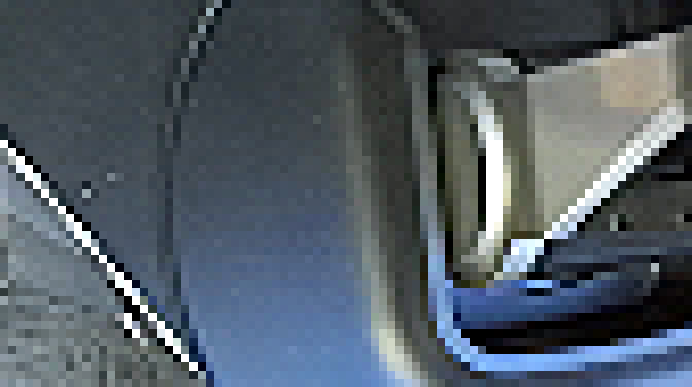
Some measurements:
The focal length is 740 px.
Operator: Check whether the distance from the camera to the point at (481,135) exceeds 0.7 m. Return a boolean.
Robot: False
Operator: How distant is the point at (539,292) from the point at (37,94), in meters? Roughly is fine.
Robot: About 0.32 m
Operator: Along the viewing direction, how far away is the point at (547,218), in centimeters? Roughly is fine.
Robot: About 33 cm
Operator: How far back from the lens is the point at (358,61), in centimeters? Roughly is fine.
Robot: About 43 cm
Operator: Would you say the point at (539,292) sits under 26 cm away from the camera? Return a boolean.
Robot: False
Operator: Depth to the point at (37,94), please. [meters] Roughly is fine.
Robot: About 0.38 m
